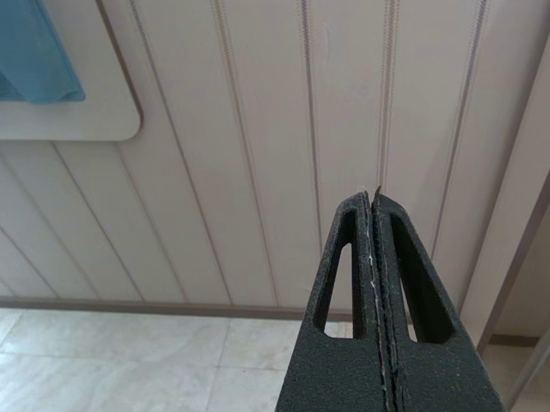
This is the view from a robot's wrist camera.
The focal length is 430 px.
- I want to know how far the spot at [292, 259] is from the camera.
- about 95 cm
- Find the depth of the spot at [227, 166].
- about 79 cm
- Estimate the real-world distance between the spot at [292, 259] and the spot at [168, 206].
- about 28 cm
